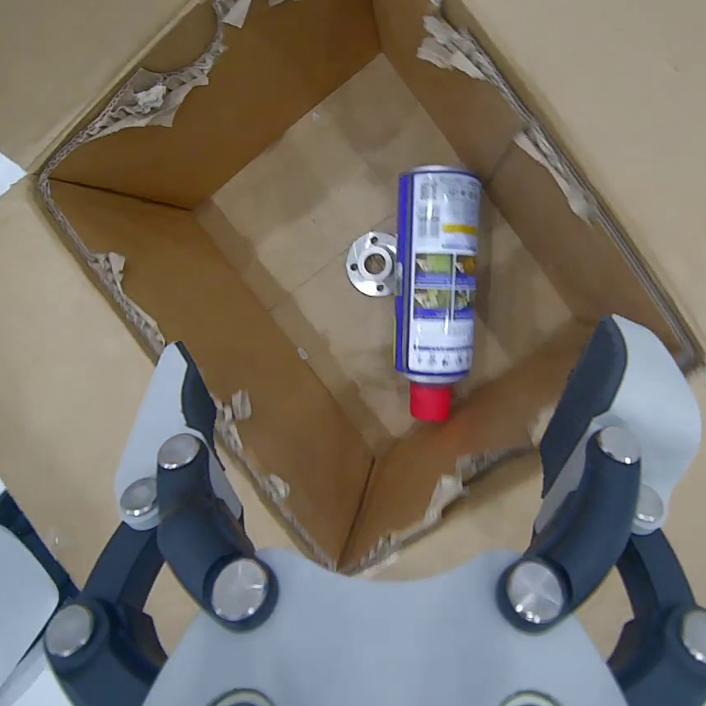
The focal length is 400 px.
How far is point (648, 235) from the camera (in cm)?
18.3
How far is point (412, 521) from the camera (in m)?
0.226
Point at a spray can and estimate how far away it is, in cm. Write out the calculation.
Pixel: (436, 272)
Endpoints: (426, 422), (441, 165)
Apparent size = sqrt((441 - 426)**2 + (422 - 165)**2) = 257 px
Physical size ~ 19.7 cm
Distance from the camera = focal length * physical size / apparent size = 400 * 19.7 / 257 = 30.7 cm
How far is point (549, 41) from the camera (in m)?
0.174
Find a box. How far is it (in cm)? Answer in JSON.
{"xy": [135, 244], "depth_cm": 26.1}
